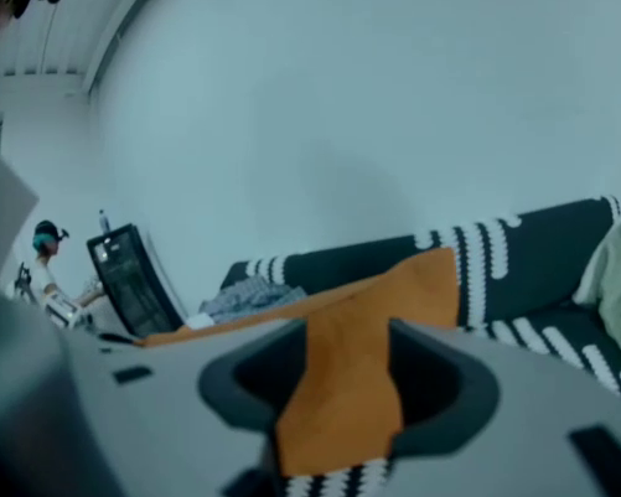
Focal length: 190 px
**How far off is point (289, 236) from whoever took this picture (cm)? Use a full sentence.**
The distance between the lens and point (289, 236) is 66 centimeters.

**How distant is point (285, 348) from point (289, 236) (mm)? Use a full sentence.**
From point (289, 236) to point (285, 348) it is 573 millimeters.

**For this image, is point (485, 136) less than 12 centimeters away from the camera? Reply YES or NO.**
NO

